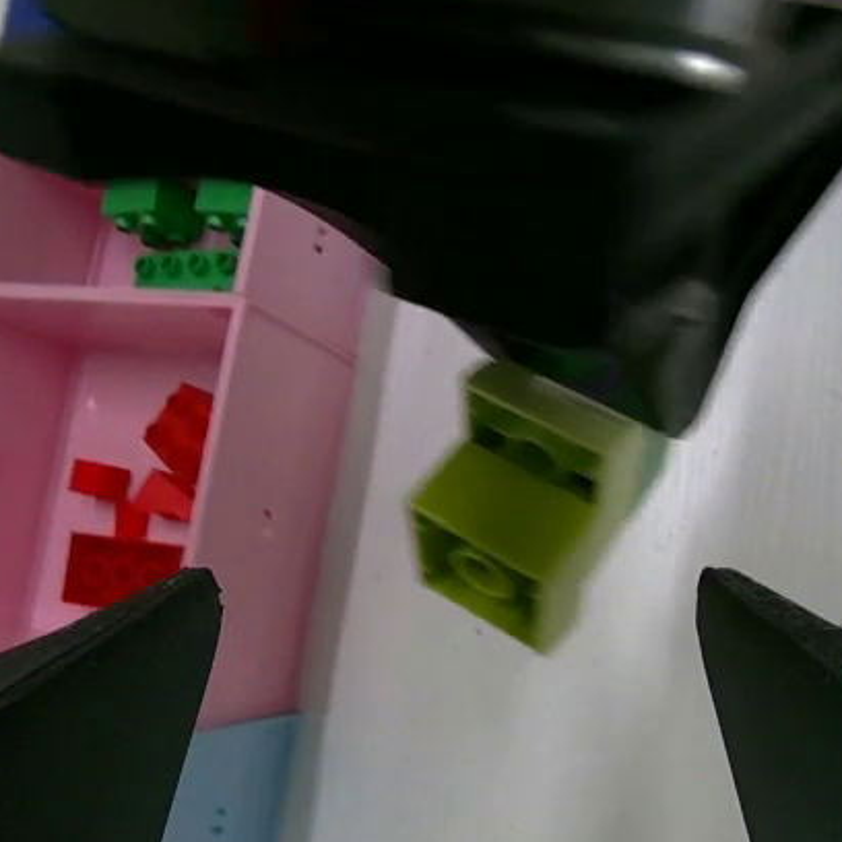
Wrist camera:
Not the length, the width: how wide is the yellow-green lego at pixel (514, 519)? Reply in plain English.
Measured across, the yellow-green lego at pixel (514, 519) comes to 1.4 inches.
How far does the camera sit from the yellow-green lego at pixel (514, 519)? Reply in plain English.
The range from the camera to the yellow-green lego at pixel (514, 519) is 5.9 inches.
